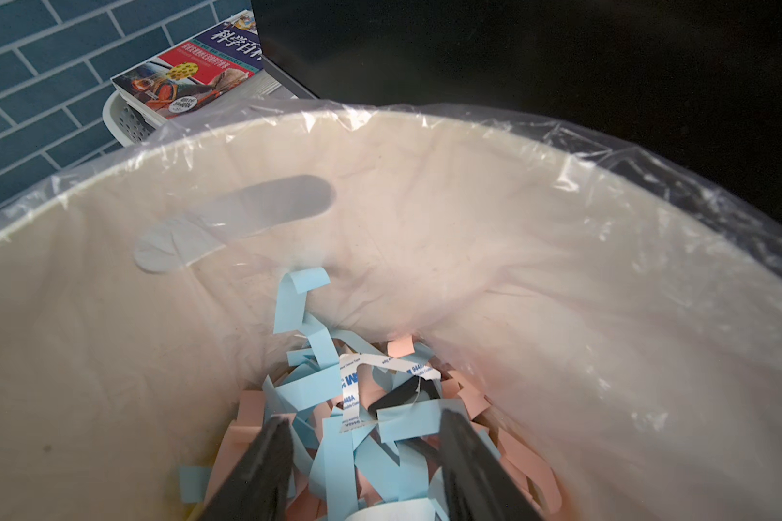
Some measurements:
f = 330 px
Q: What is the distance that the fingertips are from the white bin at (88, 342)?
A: 5 in
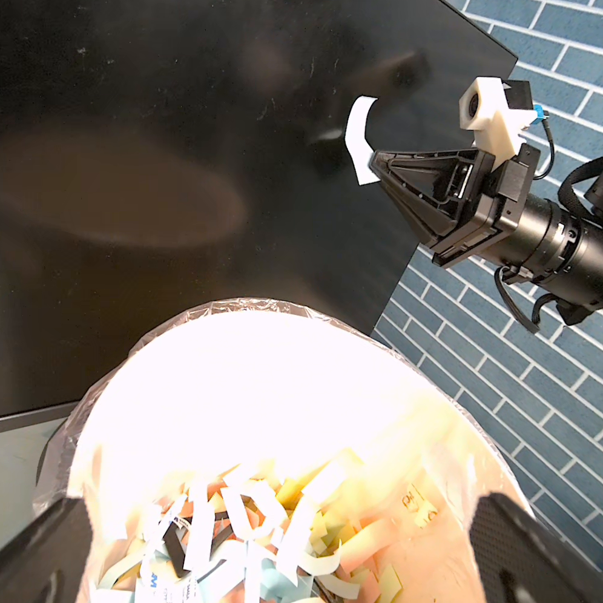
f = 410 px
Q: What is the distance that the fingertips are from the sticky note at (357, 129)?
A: 12 in
